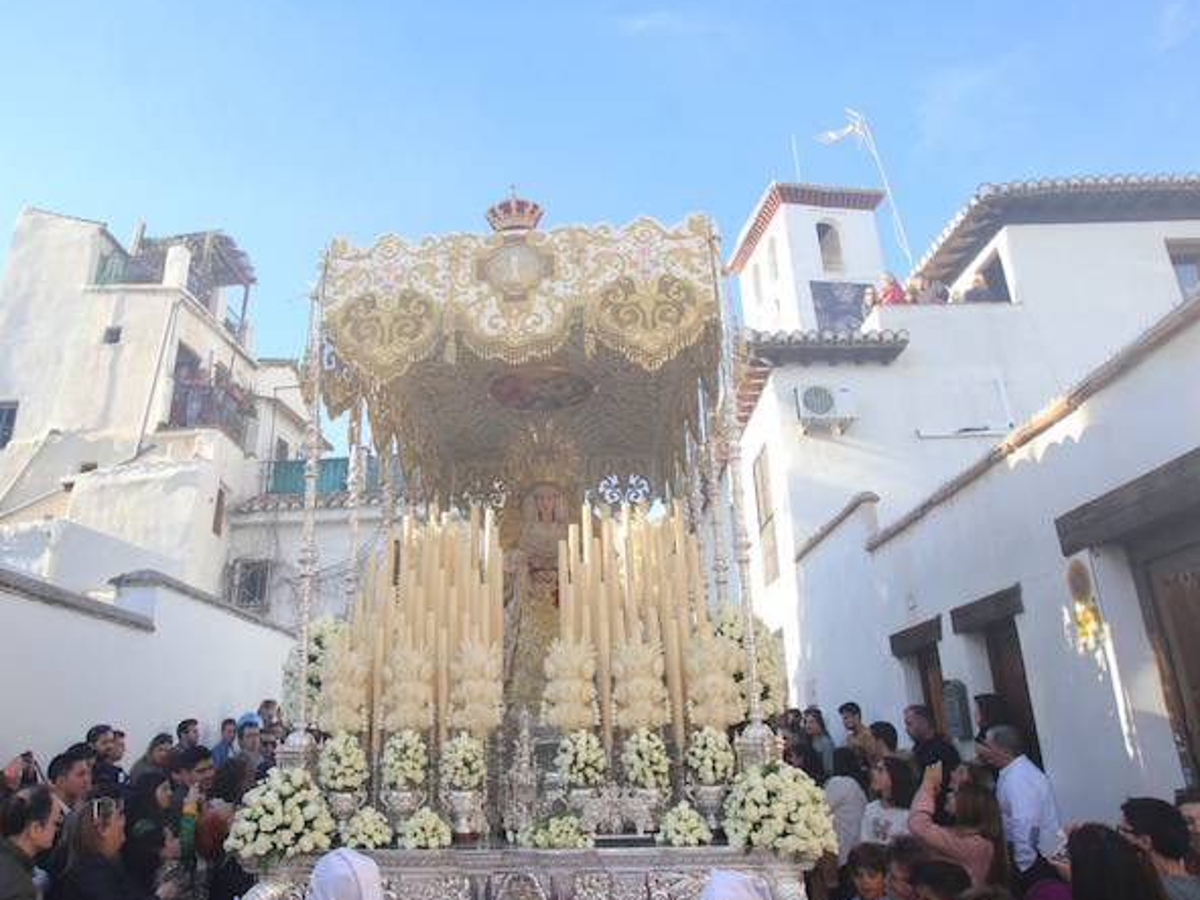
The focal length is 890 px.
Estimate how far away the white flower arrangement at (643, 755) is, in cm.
433.6
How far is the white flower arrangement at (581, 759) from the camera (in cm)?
430.1
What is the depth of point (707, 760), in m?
4.31
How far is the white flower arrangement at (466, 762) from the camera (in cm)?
434.8
